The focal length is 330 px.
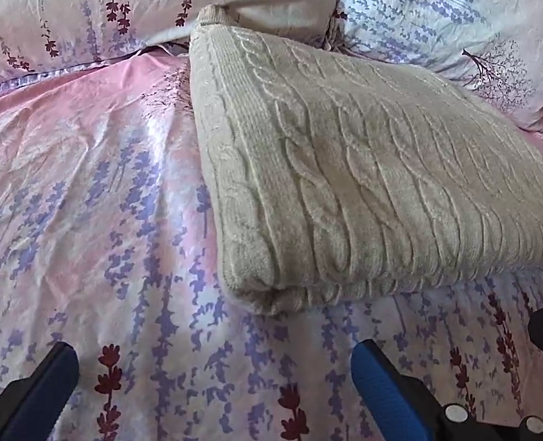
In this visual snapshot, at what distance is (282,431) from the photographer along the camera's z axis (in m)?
0.092

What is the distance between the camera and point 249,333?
0.367 feet

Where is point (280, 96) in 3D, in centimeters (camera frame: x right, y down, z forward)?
(0.5, -5.0, 12.8)

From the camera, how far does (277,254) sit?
0.326 ft

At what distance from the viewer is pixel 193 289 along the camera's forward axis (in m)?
0.124

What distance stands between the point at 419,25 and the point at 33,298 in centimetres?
39.1

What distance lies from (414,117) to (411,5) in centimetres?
21.9

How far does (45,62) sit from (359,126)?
10.49 inches

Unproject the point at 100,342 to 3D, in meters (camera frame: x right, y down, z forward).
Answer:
(-0.062, 0.044, 0.103)

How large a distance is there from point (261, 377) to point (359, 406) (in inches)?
1.52

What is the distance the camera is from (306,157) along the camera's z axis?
12.1cm

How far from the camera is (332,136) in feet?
0.425

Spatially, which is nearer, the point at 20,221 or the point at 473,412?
the point at 473,412

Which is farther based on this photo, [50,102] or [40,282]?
[50,102]

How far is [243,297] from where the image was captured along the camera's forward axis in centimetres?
10.5

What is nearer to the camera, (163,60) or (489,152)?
(489,152)

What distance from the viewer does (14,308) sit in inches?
4.06

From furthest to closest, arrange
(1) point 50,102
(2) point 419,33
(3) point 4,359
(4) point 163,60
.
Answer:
(2) point 419,33 → (4) point 163,60 → (1) point 50,102 → (3) point 4,359

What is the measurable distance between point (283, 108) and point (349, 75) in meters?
0.076

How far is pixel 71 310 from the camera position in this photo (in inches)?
4.31

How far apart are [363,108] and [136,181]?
11.9 cm

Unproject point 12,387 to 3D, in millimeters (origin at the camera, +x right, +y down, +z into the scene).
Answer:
(-69, 45, 61)

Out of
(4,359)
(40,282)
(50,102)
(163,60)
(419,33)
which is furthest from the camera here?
(419,33)
